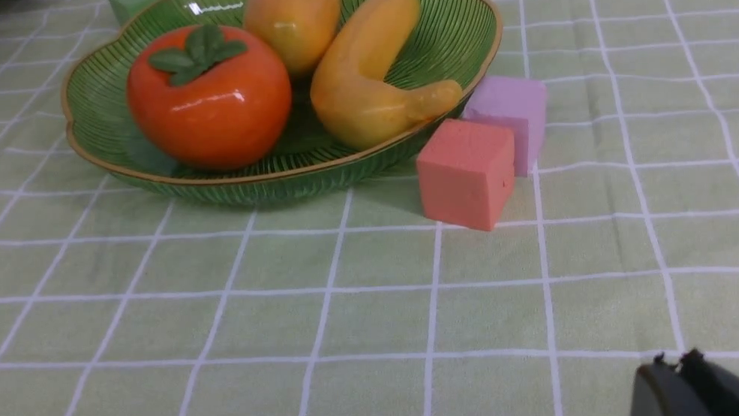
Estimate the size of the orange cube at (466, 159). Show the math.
True size ≈ 4.9 cm
Edge pixels: (456, 224), (473, 122)
Size in the image = sqrt((473 - 456)^2 + (224 - 122)^2) = 103 px
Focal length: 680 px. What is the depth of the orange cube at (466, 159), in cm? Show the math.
Depth = focal length * true size / size in the image = 680 * 4.9 / 103 = 32.3 cm
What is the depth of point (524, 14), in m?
0.476
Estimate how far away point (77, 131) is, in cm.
36.2
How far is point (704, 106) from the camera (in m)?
0.373
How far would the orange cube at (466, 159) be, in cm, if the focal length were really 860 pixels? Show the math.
Depth = focal length * true size / size in the image = 860 * 4.9 / 103 = 40.9 cm
